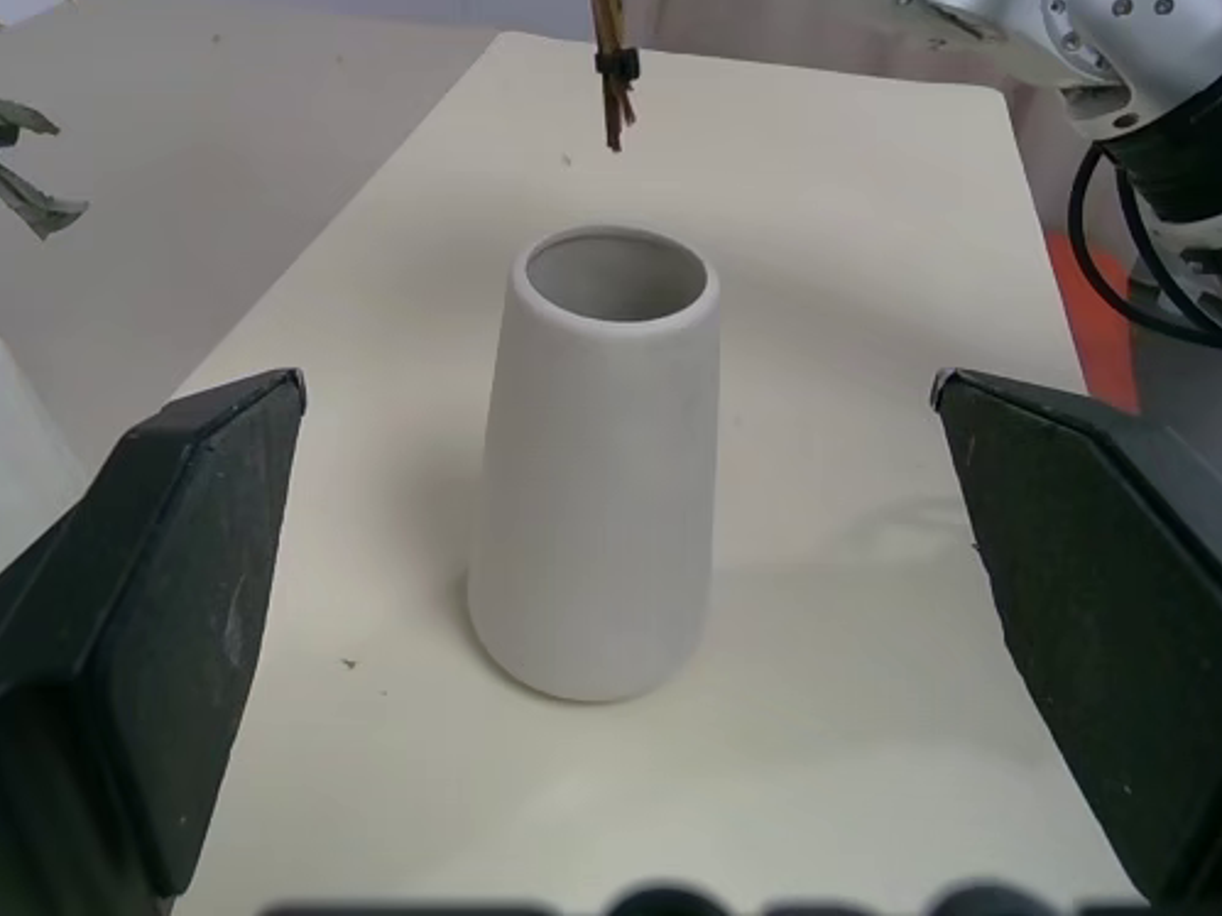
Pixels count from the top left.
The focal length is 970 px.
the cone vase at x=598, y=461 z distance from camera: 25.2 centimeters
the cone vase at x=598, y=461 tip-to-tip length: 14.7 centimeters
the cone vase at x=598, y=461 est. width: 6.6 centimeters
